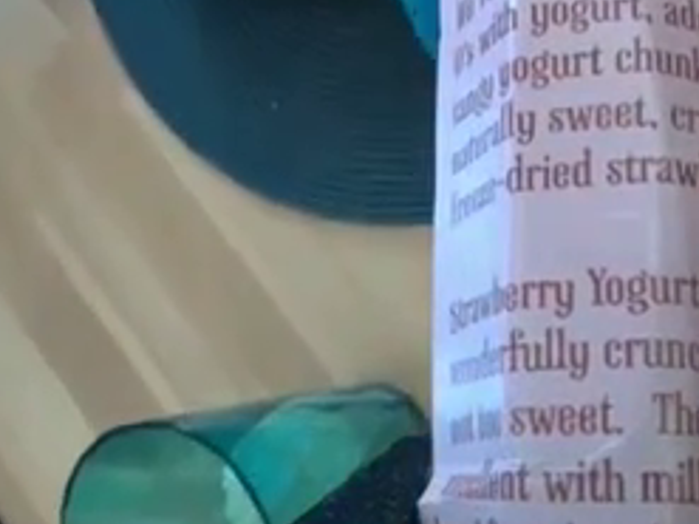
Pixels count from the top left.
closer to camera: pixel (x=278, y=43) or pixel (x=680, y=185)?
=> Pixel (x=680, y=185).
Need to know if pixel (x=584, y=287) is further from the camera than pixel (x=394, y=236). Return a boolean.
=> False
Can you tell how far pixel (x=236, y=310) is from the camera? Measure in millimeters.
=> 488 millimeters.
I need to know: is pixel (x=176, y=89) over 300 millimeters from the camera? Return a boolean.
=> True
Estimate the real-world distance between pixel (x=380, y=137) and pixel (x=394, y=236). Measure in millimeters.
=> 47 millimeters.
